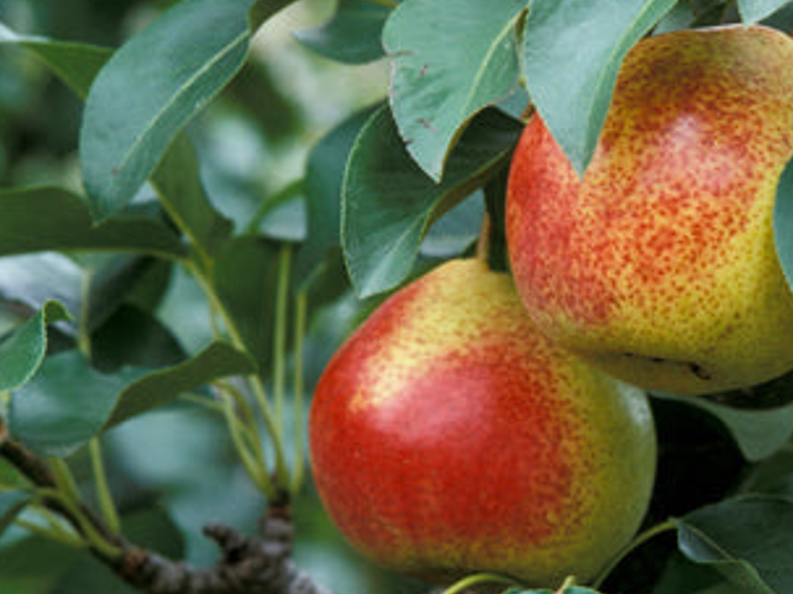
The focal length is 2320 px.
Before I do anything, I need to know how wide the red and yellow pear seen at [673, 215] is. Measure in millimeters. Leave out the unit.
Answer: 76
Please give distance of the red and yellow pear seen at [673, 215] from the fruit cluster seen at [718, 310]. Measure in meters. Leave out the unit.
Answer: 0.022
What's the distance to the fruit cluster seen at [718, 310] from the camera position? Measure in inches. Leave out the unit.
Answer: 18.6
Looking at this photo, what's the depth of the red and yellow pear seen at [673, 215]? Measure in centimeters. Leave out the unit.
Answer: 46.6
